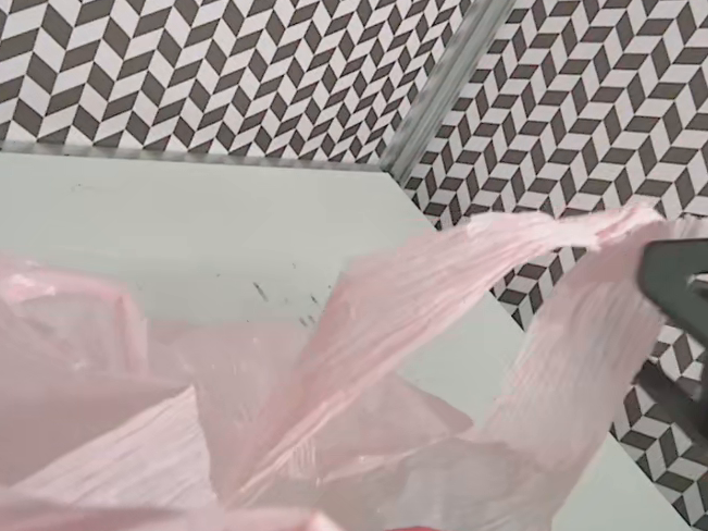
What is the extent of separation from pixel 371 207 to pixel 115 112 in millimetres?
296

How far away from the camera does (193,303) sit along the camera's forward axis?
55.3 cm

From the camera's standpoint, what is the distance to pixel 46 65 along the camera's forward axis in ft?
1.912

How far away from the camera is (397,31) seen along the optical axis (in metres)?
0.815

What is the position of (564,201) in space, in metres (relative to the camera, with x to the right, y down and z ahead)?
(0.245, -0.071, 0.830)

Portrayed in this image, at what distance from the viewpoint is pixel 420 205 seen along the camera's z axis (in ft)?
3.166

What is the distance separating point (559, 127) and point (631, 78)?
9.4 cm

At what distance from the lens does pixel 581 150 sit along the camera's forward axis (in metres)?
0.811

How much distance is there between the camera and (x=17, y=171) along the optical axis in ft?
1.813

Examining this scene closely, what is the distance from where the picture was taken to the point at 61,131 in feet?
2.065

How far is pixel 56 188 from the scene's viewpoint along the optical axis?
1.847ft

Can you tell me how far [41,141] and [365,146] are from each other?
1.399 ft

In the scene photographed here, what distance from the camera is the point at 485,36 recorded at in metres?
0.871

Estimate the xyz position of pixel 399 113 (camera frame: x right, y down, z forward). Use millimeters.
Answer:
(65, -185, 930)

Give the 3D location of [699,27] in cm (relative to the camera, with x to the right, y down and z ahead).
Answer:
(35.2, -22.7, 71.5)

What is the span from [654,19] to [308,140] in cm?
39.9
